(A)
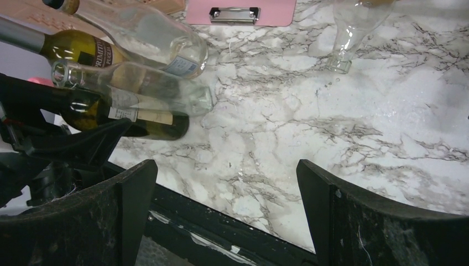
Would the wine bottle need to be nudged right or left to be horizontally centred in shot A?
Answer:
right
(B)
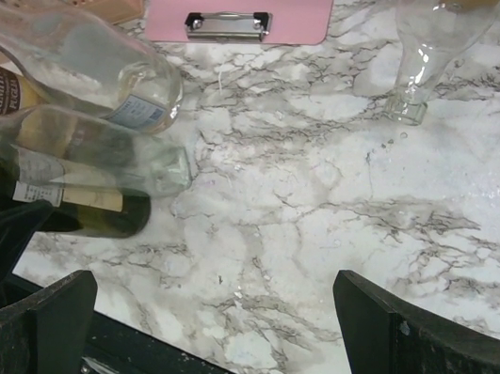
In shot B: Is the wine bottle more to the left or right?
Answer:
left
